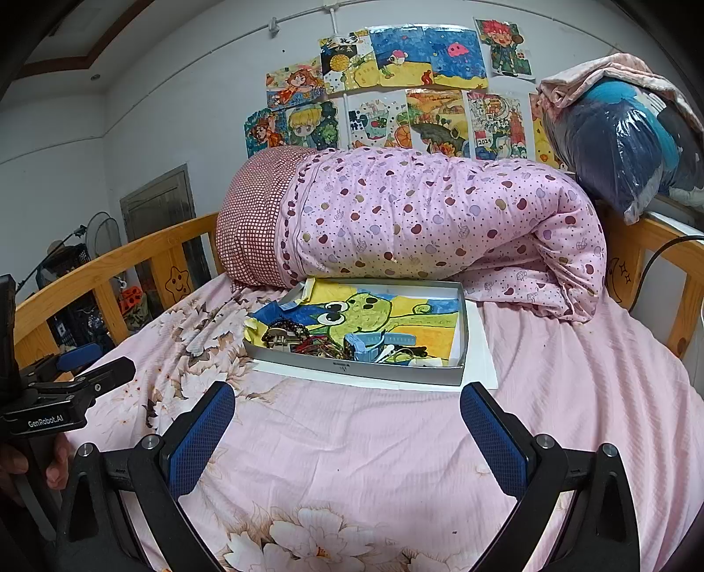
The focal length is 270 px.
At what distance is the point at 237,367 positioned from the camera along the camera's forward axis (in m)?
0.41

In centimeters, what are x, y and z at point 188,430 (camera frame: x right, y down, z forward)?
(-5.2, 4.1, 7.1)

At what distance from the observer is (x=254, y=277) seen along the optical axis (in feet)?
2.21

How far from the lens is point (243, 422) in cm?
30.6

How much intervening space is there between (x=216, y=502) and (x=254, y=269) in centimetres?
53.8

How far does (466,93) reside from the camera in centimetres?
82.3

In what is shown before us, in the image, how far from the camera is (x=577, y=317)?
1.144 ft

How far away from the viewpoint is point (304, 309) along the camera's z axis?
22.16 inches

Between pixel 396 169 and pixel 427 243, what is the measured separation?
207 millimetres

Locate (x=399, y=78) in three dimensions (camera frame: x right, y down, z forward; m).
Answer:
(0.230, -1.004, 0.858)

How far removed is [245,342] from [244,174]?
1.760ft

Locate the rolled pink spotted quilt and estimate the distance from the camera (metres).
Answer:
(431,220), 0.437 metres

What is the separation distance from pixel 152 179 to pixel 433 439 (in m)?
2.09

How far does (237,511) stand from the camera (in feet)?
0.63

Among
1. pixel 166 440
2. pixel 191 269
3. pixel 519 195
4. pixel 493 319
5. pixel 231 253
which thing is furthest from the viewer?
pixel 191 269

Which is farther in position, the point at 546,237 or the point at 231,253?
the point at 231,253

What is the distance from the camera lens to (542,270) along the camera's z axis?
1.446ft

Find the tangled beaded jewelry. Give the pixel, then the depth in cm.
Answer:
(308, 341), 44.8 cm
